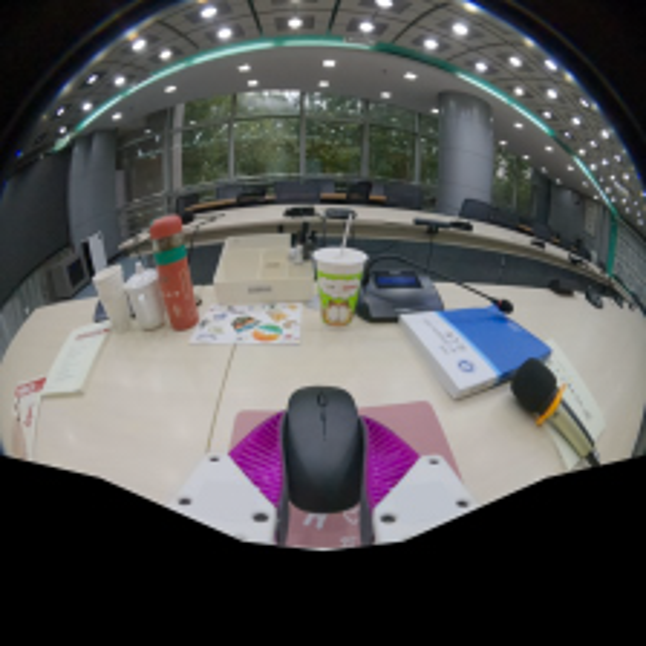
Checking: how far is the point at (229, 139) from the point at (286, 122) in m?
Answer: 1.18 m
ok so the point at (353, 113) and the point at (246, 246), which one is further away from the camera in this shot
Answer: the point at (353, 113)
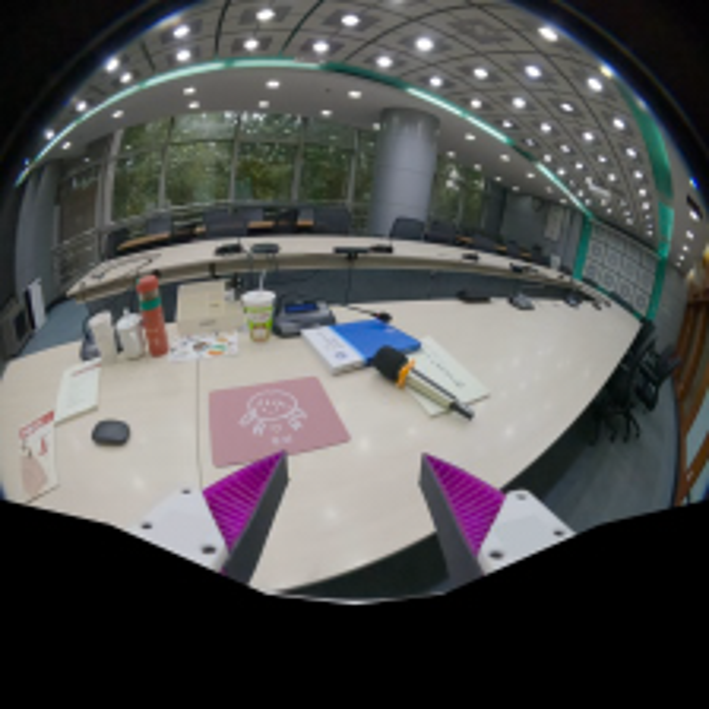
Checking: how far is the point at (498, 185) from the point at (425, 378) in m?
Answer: 10.20 m
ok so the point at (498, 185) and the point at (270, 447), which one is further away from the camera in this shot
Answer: the point at (498, 185)
